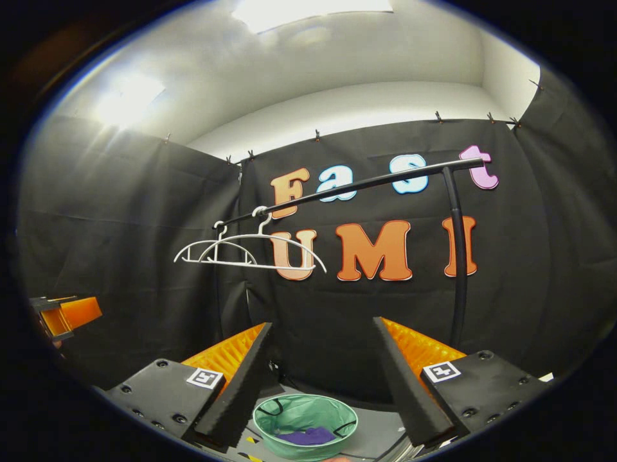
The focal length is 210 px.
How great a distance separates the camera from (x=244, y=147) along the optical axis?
2310 millimetres

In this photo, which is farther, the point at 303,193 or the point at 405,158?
the point at 303,193

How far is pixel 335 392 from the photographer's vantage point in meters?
0.883

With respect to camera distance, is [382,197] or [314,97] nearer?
[382,197]

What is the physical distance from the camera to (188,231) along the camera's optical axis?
3.858 feet

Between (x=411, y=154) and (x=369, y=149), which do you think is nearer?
(x=411, y=154)

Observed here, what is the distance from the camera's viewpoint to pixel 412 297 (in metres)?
0.828

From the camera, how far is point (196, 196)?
1.273 m

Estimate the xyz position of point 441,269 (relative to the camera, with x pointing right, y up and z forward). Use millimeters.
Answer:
(594, -195, 774)

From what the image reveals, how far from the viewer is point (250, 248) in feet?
4.823

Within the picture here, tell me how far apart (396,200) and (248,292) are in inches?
47.55

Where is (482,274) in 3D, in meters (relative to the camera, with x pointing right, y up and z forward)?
(0.766, -0.213, 0.654)

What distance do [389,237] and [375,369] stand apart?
2.669 feet

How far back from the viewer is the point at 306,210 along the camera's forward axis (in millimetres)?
1222

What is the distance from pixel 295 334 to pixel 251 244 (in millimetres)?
778

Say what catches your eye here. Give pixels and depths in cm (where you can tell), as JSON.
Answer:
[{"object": "bare hangers", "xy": [261, 235]}, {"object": "hamper", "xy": [264, 423]}, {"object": "rail", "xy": [354, 186], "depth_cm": 37.9}, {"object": "purple garment", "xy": [308, 437]}]

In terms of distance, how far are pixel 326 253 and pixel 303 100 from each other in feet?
7.145

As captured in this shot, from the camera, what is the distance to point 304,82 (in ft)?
5.895
